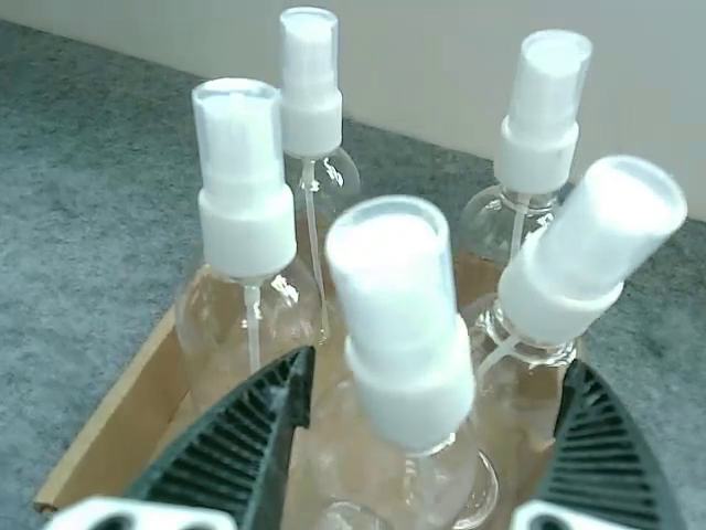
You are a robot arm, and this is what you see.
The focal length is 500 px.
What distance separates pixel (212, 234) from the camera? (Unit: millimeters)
Roughly 118 mm.

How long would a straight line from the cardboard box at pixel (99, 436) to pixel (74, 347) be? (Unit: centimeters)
roughly 8.5 cm

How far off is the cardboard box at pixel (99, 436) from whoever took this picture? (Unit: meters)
I'd say 0.153 m.

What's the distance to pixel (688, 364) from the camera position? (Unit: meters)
Maybe 0.254 m.

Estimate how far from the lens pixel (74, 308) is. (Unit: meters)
Pixel (74, 308) sits about 0.237 m away.

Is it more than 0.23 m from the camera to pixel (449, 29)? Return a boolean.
True

